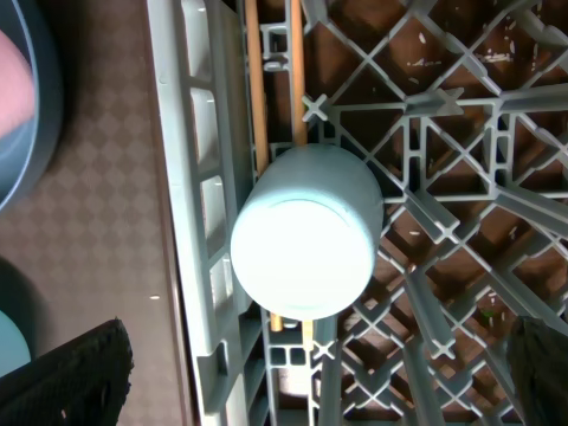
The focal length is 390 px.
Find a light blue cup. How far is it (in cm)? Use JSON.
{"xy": [304, 241], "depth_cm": 14.6}
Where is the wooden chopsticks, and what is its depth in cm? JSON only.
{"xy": [255, 96], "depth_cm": 21.7}
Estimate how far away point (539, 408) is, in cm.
8.0
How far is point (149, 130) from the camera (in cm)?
25.0
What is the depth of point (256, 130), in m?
0.222
